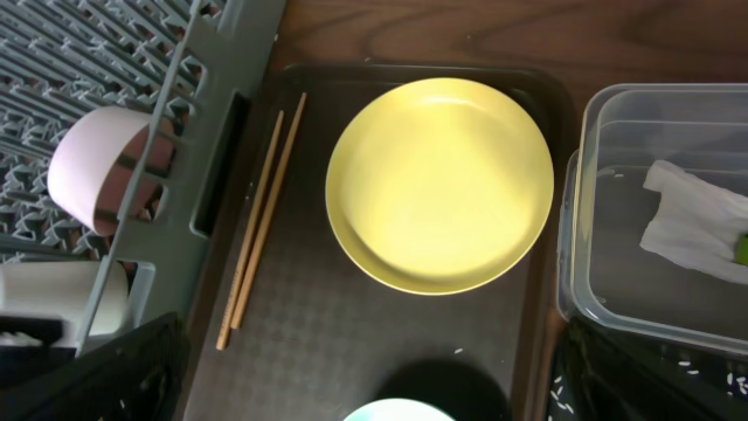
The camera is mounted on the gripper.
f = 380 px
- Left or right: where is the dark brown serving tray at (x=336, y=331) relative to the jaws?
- Left.
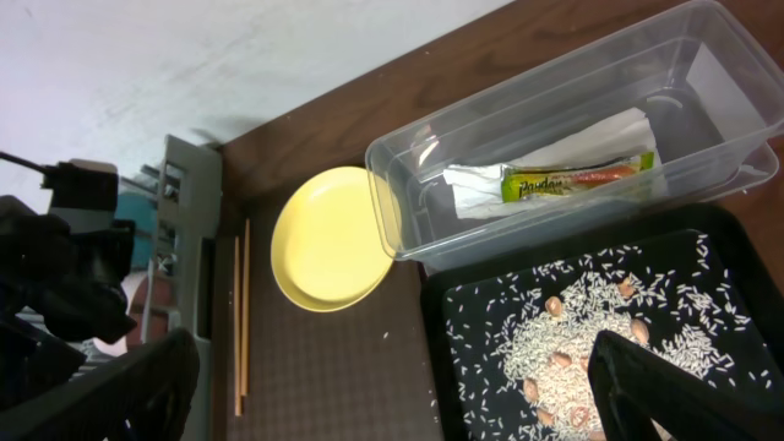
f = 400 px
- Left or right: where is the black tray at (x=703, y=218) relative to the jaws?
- Right.
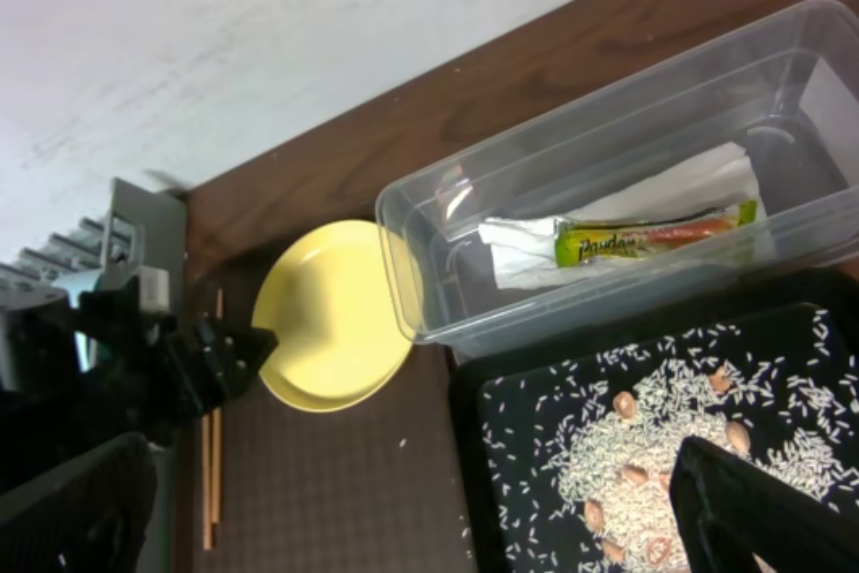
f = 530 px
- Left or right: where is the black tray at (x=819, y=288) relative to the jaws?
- Right.
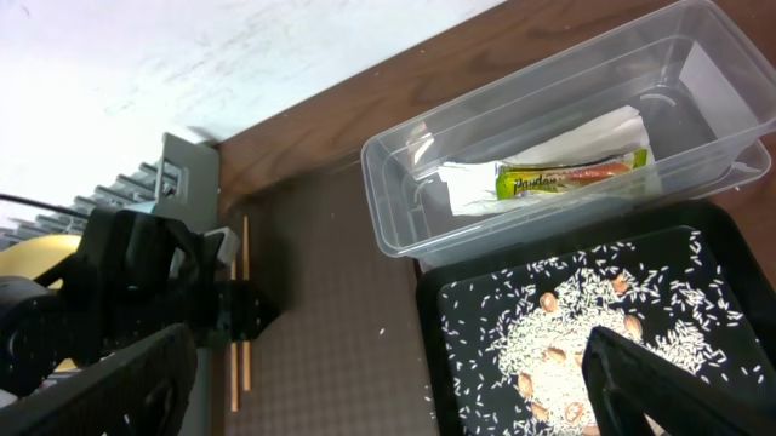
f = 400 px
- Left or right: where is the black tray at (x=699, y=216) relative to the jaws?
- Right.
